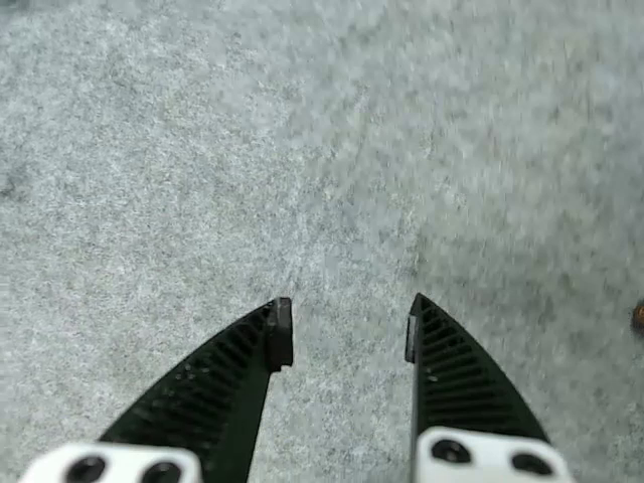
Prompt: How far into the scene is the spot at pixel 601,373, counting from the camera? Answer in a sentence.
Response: The range from the camera to the spot at pixel 601,373 is 22.7 centimetres.

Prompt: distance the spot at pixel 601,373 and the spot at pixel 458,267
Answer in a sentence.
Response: Between the spot at pixel 601,373 and the spot at pixel 458,267, the distance is 8.6 centimetres.

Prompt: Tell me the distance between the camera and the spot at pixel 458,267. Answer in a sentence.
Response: Judging by eye, the spot at pixel 458,267 is 23.7 centimetres from the camera.

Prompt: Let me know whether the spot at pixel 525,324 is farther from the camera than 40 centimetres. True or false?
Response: false

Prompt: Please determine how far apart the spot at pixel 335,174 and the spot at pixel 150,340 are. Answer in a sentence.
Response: Taking depth into account, the spot at pixel 335,174 and the spot at pixel 150,340 are 12.8 centimetres apart.

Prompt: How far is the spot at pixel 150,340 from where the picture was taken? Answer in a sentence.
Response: Judging by eye, the spot at pixel 150,340 is 23.3 centimetres from the camera.

